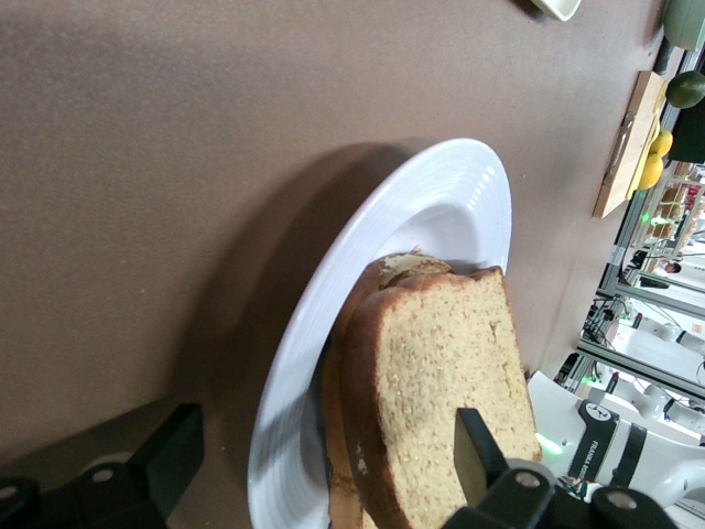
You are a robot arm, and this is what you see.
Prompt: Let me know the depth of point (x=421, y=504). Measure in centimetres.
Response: Roughly 17.0 centimetres.

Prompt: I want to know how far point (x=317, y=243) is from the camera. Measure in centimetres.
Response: About 18.3 centimetres from the camera.

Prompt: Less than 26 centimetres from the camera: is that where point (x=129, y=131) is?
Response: Yes

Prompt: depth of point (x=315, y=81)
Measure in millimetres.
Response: Estimated at 153 millimetres.

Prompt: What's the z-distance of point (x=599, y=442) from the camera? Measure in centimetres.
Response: Its depth is about 64.3 centimetres.

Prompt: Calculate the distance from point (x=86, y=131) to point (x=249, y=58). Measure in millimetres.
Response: Roughly 53 millimetres.

